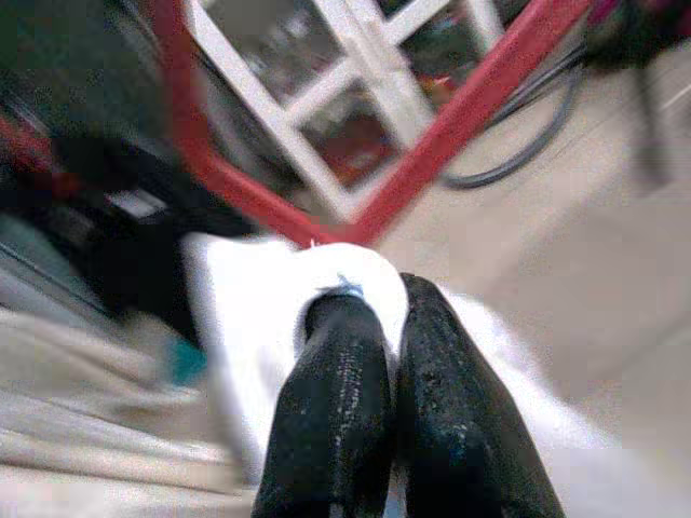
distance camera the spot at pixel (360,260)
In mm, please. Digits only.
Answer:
87
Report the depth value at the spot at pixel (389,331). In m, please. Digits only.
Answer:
0.076
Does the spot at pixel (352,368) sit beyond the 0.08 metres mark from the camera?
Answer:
no
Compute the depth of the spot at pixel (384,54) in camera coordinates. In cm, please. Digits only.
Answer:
122.5
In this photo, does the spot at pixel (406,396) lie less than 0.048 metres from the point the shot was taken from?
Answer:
no
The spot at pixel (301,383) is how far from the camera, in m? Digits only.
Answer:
0.063
